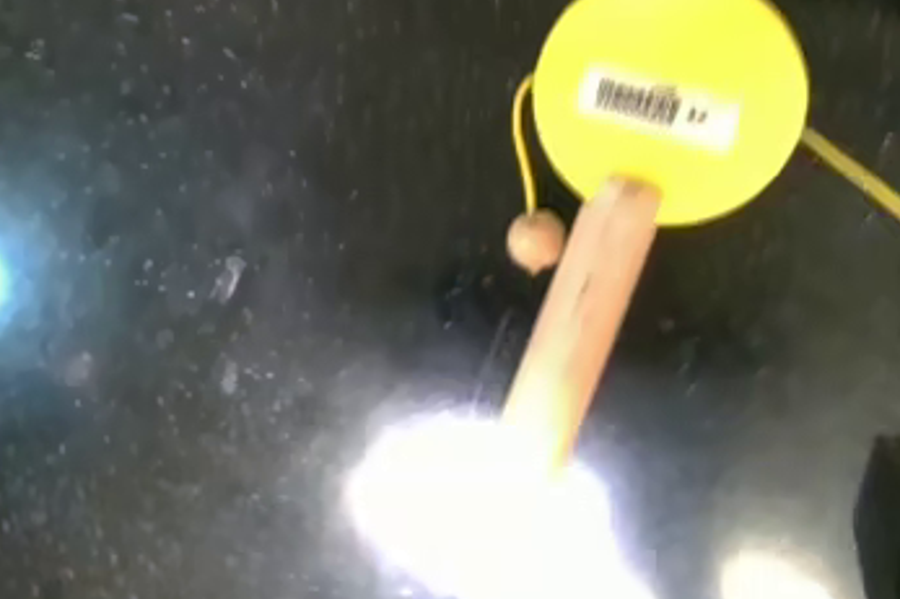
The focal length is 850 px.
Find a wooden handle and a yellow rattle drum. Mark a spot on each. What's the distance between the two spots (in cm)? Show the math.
Wooden handle: at (587, 317), depth ~ 15.6 cm
Yellow rattle drum: at (673, 97), depth ~ 15.7 cm
Gap across the image ~ 4.4 cm
Depth gap = 15.7 - 15.6 = 0.1 cm
Total distance = sqrt(gap across the image**2 + depth gap**2) = sqrt(4.4**2 + 0.1**2) = 4.4 cm
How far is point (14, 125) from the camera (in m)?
0.20
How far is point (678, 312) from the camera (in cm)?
16.8
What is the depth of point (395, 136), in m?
0.18
